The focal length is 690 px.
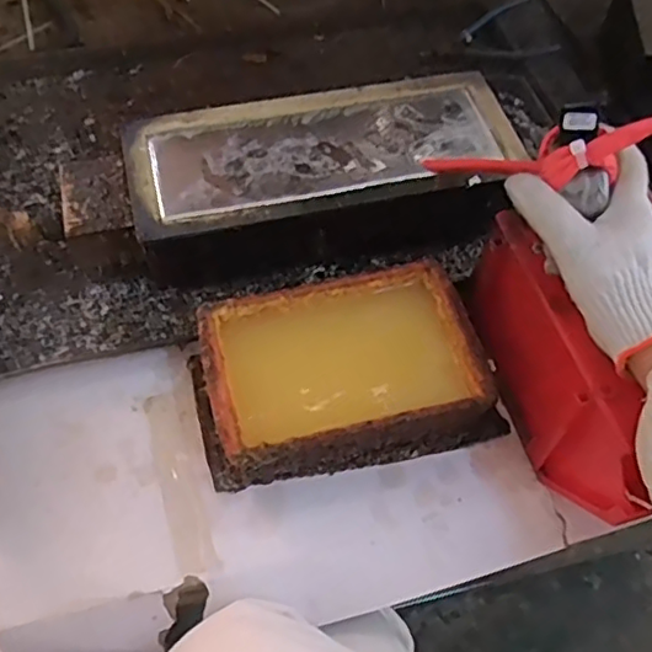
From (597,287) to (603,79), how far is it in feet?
1.749

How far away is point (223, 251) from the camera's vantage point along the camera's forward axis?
22.43 inches

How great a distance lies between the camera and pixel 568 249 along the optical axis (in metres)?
0.438

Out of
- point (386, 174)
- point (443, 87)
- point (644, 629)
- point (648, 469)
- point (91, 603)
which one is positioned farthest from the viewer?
point (644, 629)

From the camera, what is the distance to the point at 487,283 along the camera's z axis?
54.8 centimetres

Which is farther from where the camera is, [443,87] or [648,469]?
[443,87]

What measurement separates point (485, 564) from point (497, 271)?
0.711 ft

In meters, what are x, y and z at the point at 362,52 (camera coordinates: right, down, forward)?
(0.042, -0.319, 0.810)

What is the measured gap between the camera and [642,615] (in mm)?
1214

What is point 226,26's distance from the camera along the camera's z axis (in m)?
0.833

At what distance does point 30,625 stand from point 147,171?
0.352 meters

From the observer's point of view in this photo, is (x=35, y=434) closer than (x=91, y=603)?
No

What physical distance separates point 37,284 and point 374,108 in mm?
341

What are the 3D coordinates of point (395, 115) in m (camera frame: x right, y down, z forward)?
(0.063, -0.192, 0.633)

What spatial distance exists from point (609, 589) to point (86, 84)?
3.828ft

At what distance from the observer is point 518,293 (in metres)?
0.514

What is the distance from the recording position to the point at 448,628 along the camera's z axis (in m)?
1.225

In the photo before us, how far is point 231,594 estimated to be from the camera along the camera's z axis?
48.7 cm

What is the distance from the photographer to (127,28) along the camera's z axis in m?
0.830

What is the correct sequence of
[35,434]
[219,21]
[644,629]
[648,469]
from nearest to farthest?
[648,469], [35,434], [219,21], [644,629]

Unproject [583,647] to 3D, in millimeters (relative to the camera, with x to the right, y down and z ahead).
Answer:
(452, 564, 1216)

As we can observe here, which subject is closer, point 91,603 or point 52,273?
point 91,603

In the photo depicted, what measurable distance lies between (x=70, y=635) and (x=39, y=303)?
27.5 centimetres
